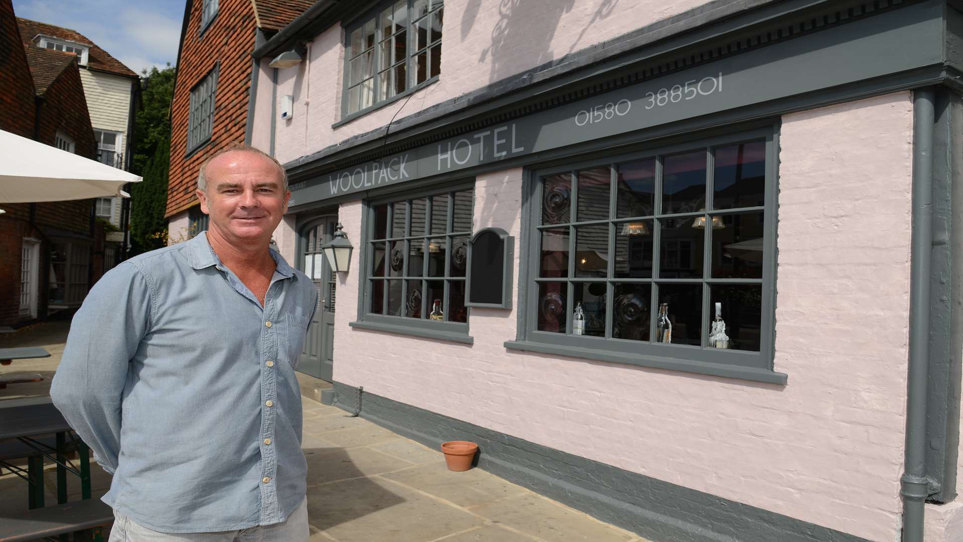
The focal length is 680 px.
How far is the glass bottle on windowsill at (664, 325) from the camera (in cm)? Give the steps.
Edge pixels: (665, 302), (664, 343)
Actual span ~ 27.7 cm
Apparent span = sqrt((665 - 664)**2 + (343 - 302)**2) = 41 px
Distance = focal length * actual span / apparent span = 680 * 27.7 / 41 = 459.4 cm
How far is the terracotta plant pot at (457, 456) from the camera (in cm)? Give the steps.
Edge pixels: (441, 449), (478, 449)
Actual span ~ 32.3 cm
Apparent span = 478 - 441 = 37 px
Distance = focal length * actual span / apparent span = 680 * 32.3 / 37 = 593.6 cm
